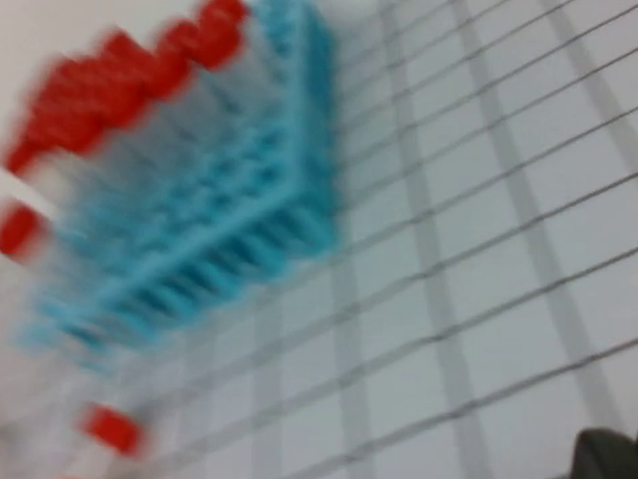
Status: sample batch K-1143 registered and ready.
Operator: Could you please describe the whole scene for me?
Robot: A light blue plastic rack holds a row of clear tubes with red caps, and more red-capped items sit near the left side. They rest on a white surface crossed by thin dark lines and wider grey bands. The left side of the photo is quite blurry, and part of a dark object shows in the bottom right corner.
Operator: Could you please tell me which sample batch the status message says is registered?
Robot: Batch K-1143
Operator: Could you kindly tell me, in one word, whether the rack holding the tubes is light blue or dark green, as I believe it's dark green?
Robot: Blue
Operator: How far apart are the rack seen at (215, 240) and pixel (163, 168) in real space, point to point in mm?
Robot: 76 mm
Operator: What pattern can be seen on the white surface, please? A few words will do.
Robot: Crossing dark lines and grey bands
